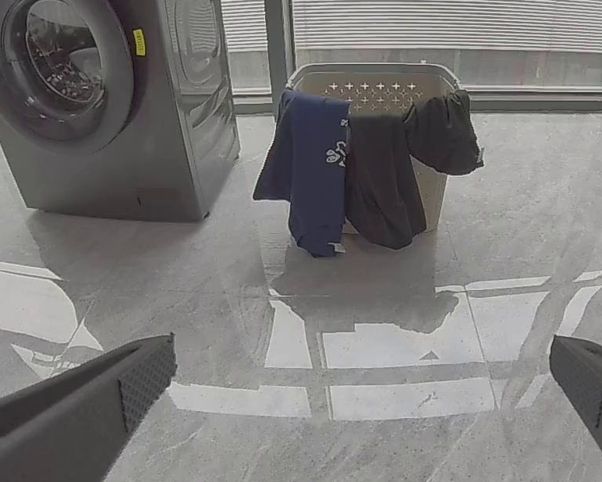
Prompt: quick q: point (178, 114) under 2 m from the cam?
(A) No
(B) Yes
Response: (B) Yes

Prompt: Is point (230, 295) at less than 1.8 m from the camera?
(A) Yes
(B) No
Response: (A) Yes

Prompt: In this picture, how far from the camera is point (354, 100)?
(A) 2.842 m
(B) 4.814 m
(C) 1.677 m
(D) 0.990 m
Response: (D) 0.990 m

Prompt: I need to know: is point (146, 93) nearer the camera than point (279, 51) is?
(A) Yes
(B) No
Response: (A) Yes

